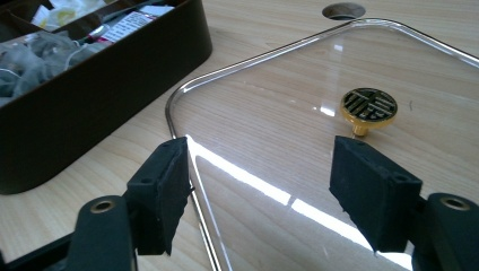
Question: What would you say the width of the round gold knob is in inches? Reply in plain English.
Answer: Measured across, the round gold knob comes to 1.3 inches.

